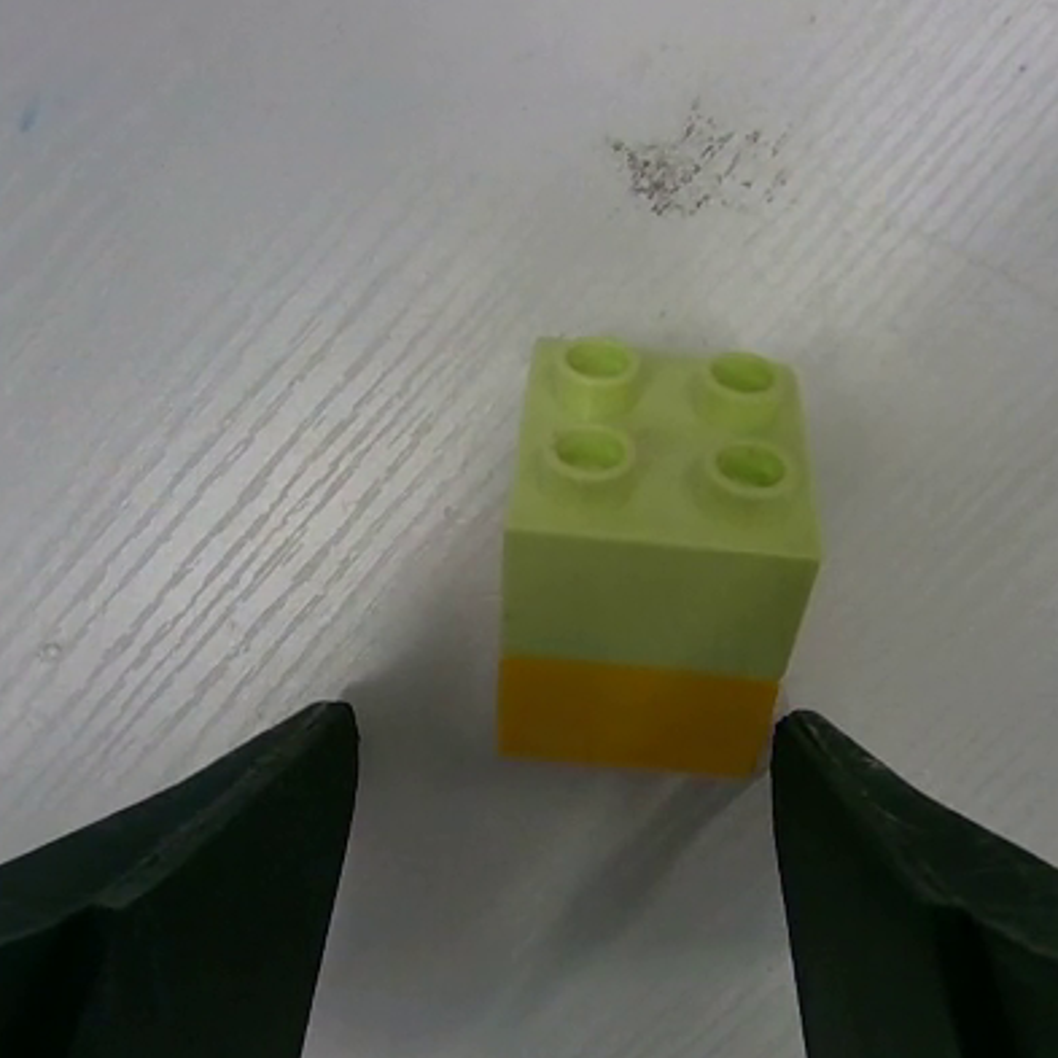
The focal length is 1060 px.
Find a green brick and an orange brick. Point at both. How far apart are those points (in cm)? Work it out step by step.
Green brick: at (663, 539), depth ≈ 10.7 cm
Orange brick: at (596, 714), depth ≈ 12.5 cm
Offset across the image ≈ 2.1 cm
Depth offset = 12.5 - 10.7 = 1.8 cm
Total distance = √(offset across the image² + depth offset²) = √(2.1² + 1.8²) = 2.8 cm
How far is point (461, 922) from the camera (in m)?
0.15
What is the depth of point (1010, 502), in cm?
14.9
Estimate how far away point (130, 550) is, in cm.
14.8
